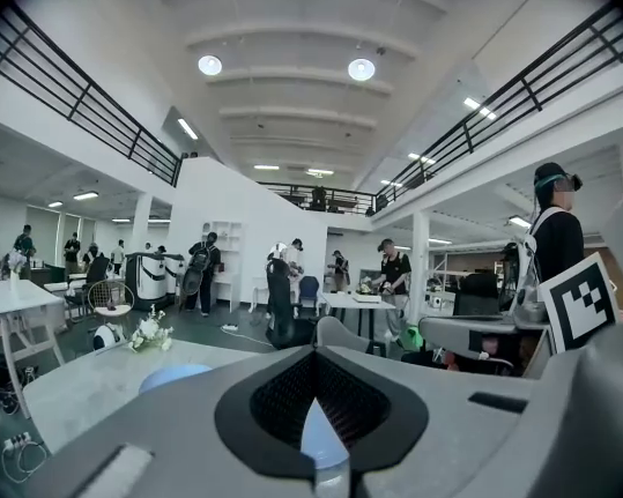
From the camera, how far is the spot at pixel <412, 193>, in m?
3.262 meters

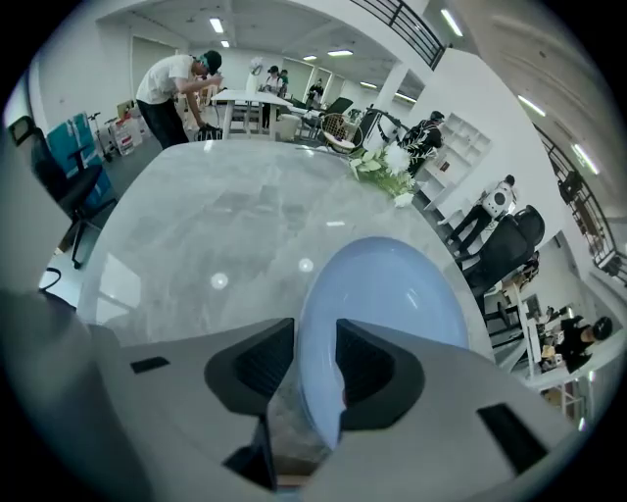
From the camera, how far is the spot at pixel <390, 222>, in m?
0.273 meters

